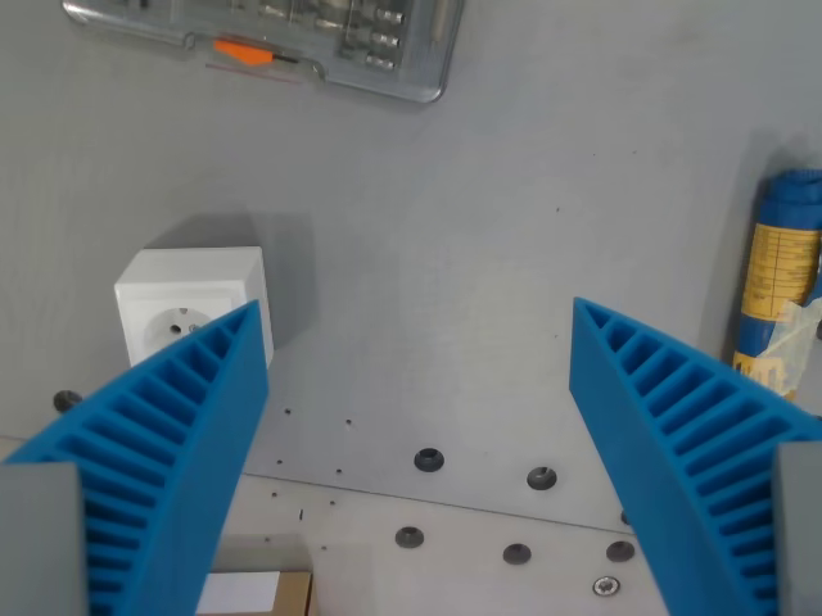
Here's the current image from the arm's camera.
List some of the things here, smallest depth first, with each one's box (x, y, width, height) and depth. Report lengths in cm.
1. clear plastic toolbox: [63, 0, 401, 103]; 34.4 cm
2. white power socket: [114, 246, 160, 120]; 36.8 cm
3. blue trash bag roll: [733, 169, 89, 230]; 39.0 cm

